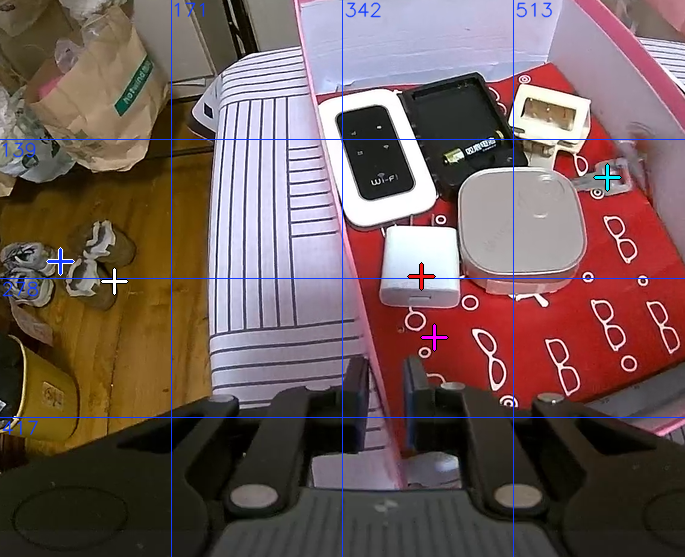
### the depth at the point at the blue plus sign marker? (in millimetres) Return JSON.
{"estimate_mm": 1086}

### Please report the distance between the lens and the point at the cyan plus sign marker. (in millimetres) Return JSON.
{"estimate_mm": 255}

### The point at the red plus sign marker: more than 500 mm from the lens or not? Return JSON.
{"estimate": false}

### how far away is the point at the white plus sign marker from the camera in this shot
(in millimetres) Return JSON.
{"estimate_mm": 1076}

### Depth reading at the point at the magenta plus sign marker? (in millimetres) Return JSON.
{"estimate_mm": 241}

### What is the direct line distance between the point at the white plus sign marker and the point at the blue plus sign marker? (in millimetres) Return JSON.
{"estimate_mm": 202}

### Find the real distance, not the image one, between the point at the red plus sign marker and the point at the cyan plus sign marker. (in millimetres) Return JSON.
{"estimate_mm": 147}

